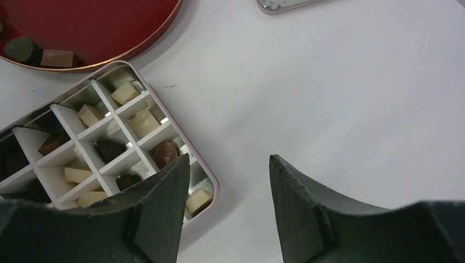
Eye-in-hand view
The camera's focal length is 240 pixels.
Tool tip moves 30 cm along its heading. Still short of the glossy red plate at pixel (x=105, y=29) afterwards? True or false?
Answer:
False
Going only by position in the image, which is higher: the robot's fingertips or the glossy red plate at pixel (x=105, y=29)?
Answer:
The glossy red plate at pixel (x=105, y=29)
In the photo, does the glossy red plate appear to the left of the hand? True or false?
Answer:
True
